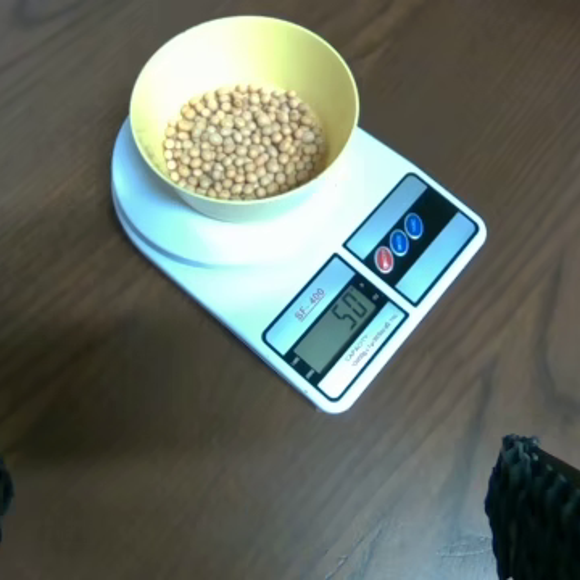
To be aimed dead at the pale yellow bowl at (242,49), I should move in my camera view up.
Measured at the fingertips, my distance to the scale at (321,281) is 21 cm.
Depth-wise, along the approach, the pale yellow bowl lies in front of the fingers by 26 cm.
